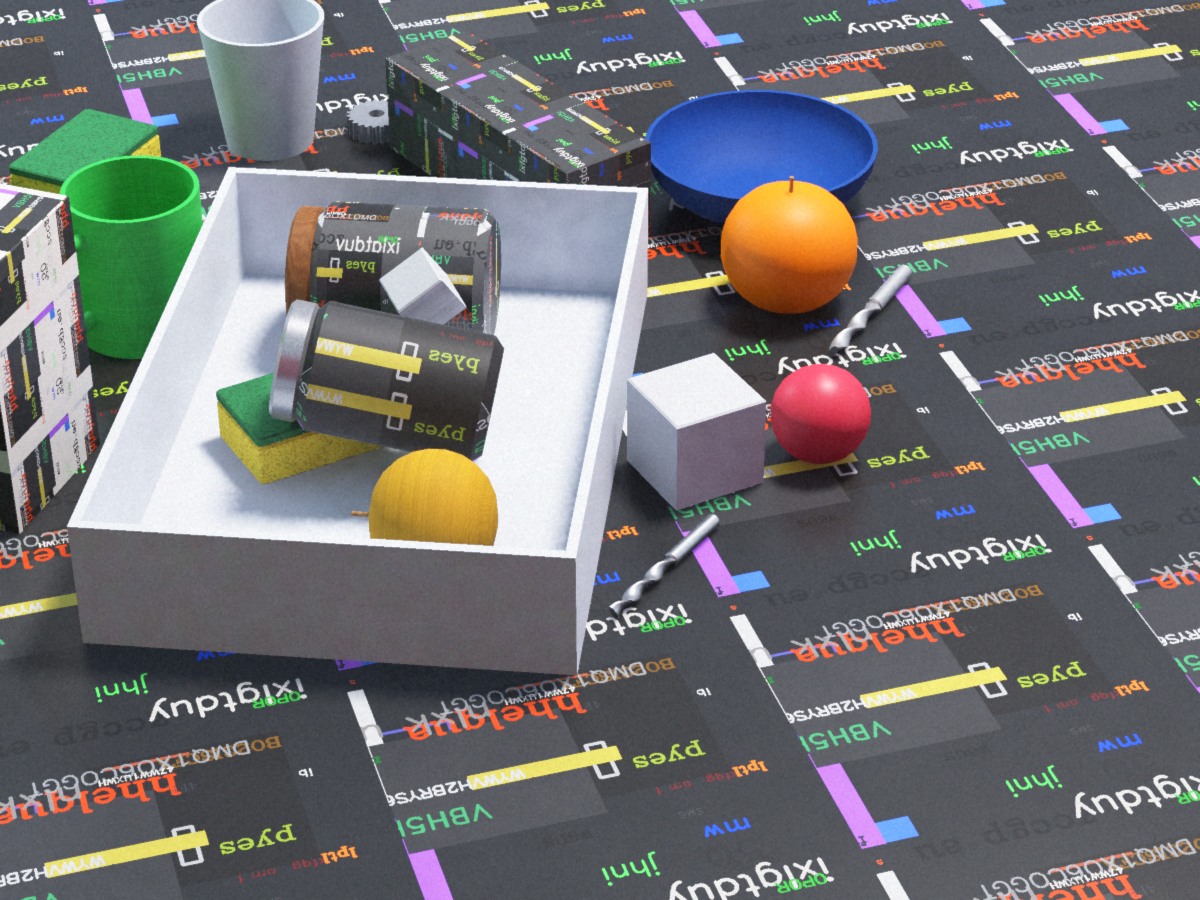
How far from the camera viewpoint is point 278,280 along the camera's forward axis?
1.782 meters

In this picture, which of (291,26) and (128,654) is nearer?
(128,654)

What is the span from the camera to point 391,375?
5.050 ft

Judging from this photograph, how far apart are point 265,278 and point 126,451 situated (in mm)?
281

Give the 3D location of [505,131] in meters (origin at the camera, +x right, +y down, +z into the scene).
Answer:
(-0.060, -0.202, 1.804)

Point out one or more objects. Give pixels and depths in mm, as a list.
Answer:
- jar (385, 378): 1539 mm
- bowl (757, 148): 1906 mm

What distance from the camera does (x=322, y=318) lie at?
5.081 feet

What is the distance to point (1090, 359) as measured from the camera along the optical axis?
1707 mm

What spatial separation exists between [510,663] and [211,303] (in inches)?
14.39

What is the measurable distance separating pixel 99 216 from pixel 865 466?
496mm

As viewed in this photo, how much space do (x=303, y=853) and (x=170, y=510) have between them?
0.293m

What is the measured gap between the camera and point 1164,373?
1.694 m

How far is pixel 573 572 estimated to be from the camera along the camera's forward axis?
142.4cm

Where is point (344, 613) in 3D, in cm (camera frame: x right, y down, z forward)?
(-13.1, 8.4, 145.4)

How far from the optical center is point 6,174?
1.903 metres

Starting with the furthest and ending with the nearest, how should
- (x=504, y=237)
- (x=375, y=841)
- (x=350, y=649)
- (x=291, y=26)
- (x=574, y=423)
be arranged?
(x=291, y=26) > (x=504, y=237) > (x=574, y=423) > (x=350, y=649) > (x=375, y=841)

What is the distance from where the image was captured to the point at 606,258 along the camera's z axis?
1755mm

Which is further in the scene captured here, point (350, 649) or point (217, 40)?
point (217, 40)
